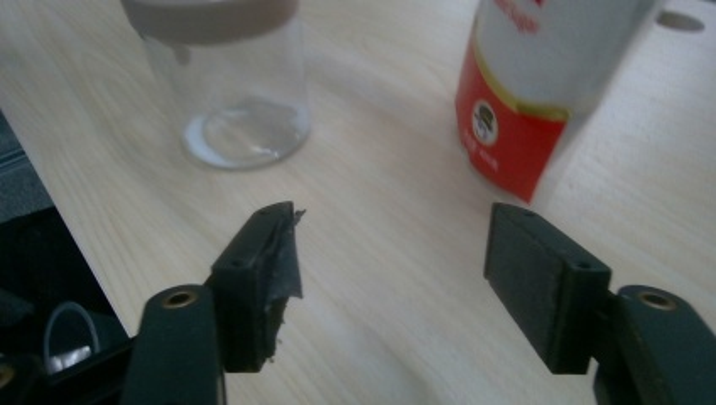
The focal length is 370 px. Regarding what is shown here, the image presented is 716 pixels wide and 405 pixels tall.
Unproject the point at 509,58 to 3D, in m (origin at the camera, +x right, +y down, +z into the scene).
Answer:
(0.065, -0.061, 0.156)

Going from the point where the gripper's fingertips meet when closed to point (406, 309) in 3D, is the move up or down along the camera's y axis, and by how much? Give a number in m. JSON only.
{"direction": "down", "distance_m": 0.040}

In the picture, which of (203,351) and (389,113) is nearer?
(203,351)

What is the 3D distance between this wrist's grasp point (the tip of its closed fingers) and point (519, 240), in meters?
0.039

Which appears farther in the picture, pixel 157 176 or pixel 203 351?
pixel 157 176

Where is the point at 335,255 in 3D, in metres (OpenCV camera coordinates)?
(-0.011, 0.026, 0.178)

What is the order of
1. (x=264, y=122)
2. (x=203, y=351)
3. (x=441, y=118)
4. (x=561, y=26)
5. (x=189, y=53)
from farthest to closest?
(x=441, y=118)
(x=264, y=122)
(x=189, y=53)
(x=561, y=26)
(x=203, y=351)

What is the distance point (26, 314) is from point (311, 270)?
239 millimetres

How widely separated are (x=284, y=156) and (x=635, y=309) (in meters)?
0.191

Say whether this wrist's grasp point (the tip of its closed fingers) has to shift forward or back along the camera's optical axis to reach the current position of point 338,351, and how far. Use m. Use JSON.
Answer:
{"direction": "forward", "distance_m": 0.036}

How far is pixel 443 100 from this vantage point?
0.266 m

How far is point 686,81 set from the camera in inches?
11.41

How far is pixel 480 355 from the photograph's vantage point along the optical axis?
0.148 meters

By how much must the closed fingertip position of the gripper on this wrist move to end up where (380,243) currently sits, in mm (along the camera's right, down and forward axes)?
(3, 14, 71)

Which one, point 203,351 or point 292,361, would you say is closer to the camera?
point 203,351

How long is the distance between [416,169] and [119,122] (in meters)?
0.199

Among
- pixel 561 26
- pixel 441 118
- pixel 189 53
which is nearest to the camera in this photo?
pixel 561 26

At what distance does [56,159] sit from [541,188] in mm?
287

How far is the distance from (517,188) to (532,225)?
108mm

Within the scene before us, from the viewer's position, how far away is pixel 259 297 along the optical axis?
6.8cm

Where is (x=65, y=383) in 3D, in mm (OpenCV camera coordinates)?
(-45, 28, 56)

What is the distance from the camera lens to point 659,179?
21.6cm

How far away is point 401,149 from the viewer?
0.756ft

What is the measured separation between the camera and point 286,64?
0.611ft

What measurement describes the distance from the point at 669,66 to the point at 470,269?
0.936ft

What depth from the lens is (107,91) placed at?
0.873 feet

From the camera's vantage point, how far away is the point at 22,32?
0.322m
